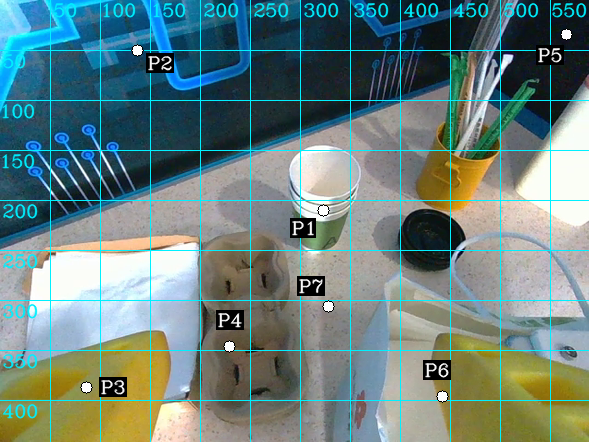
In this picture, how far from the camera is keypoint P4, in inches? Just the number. 15.7
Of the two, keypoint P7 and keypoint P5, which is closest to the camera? keypoint P7
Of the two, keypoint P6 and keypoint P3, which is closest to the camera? keypoint P3
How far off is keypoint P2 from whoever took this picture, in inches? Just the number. 18.6
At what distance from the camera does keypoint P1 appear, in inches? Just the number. 17.0
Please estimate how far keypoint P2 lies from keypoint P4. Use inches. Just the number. 15.7
